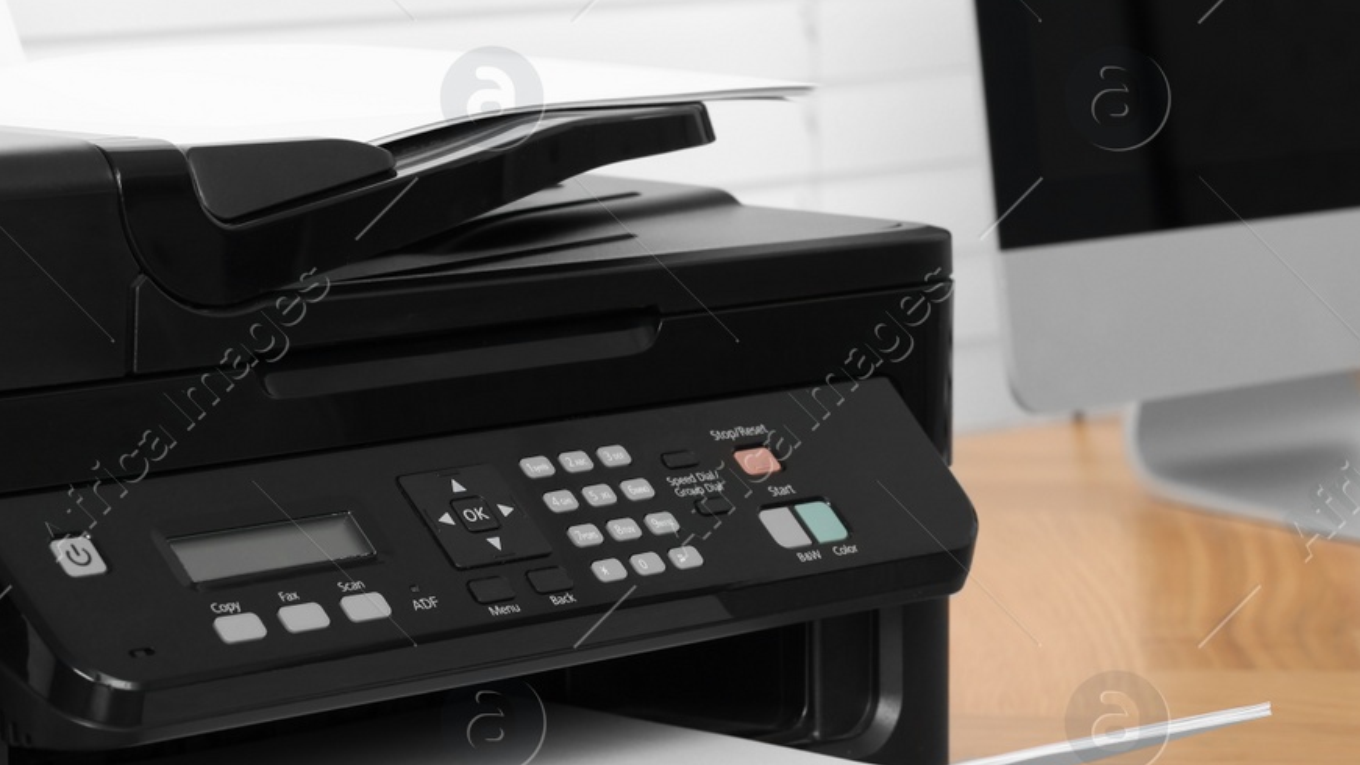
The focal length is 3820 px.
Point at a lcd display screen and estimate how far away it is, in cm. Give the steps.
Pixel: (269, 548)
Endpoints: (177, 558), (367, 539)
Apparent span = √((367 − 177)² + (558 − 539)²) = 191 px
Real span ≈ 4.8 cm
Depth = focal length × real span / apparent span = 3820 × 4.8 / 191 = 96.0 cm
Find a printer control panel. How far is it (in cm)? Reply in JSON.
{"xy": [469, 551], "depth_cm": 97.6}
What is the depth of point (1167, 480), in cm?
165.0
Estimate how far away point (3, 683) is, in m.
0.922
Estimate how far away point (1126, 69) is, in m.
1.435
